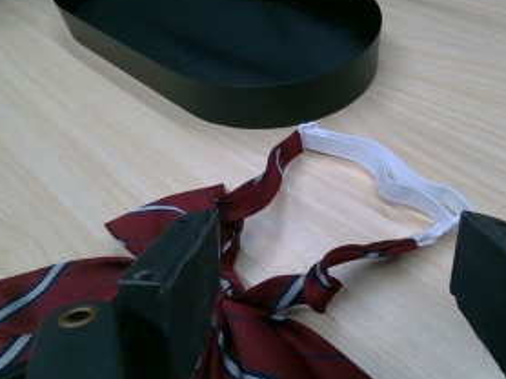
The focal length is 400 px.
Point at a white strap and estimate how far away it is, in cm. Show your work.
Location: (404, 186)
Edges: (336, 133), (451, 229)
Size in pixels = sqrt((451 - 336)^2 + (229 - 133)^2) = 150 px
Actual size: about 7.8 cm
Depth = focal length * actual size / size in pixels = 400 * 7.8 / 150 = 20.8 cm
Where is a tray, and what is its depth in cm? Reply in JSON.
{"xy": [257, 55], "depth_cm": 28.9}
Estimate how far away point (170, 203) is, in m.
0.19
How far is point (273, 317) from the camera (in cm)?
15.2
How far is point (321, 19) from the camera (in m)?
0.32
